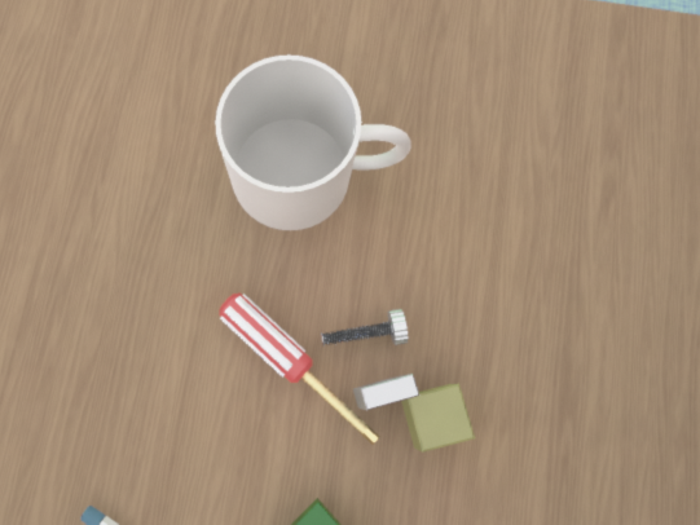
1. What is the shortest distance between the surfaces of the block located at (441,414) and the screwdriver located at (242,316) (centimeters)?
2.2
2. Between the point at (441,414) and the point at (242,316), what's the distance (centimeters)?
14.5
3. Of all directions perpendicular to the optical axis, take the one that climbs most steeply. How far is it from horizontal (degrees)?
11
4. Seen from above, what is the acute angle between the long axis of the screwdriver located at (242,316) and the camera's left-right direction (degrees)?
41
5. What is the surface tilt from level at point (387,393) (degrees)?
0
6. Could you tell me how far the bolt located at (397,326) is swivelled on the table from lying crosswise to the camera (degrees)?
10
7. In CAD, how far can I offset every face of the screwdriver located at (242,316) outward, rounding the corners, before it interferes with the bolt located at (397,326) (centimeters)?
1.1
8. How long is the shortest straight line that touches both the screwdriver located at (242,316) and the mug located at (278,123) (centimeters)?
5.4
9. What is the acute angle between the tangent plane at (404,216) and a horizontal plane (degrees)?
0
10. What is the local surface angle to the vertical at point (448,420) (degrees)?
90
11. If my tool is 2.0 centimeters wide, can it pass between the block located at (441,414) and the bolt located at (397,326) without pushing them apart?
Yes
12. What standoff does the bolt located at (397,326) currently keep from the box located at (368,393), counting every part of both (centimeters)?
2.1
